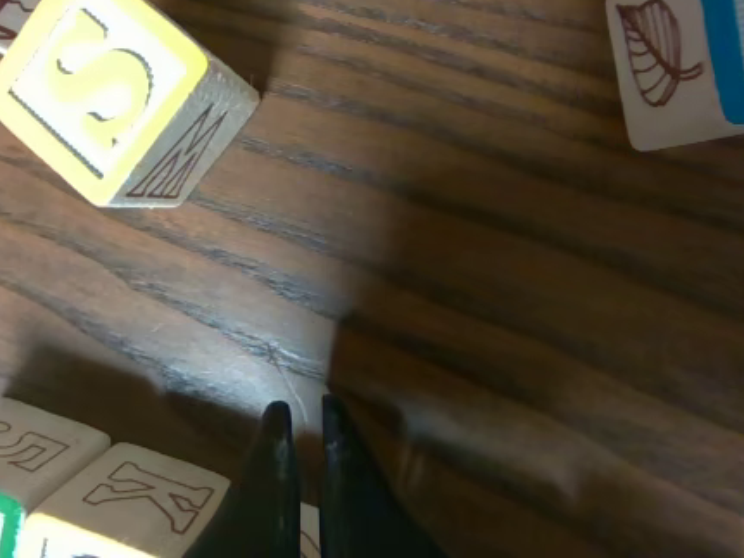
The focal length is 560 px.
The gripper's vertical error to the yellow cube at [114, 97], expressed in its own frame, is 55 millimetres up.
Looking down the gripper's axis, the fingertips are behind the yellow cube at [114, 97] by 18 millimetres.
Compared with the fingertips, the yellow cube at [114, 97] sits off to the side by 28 millimetres to the left.
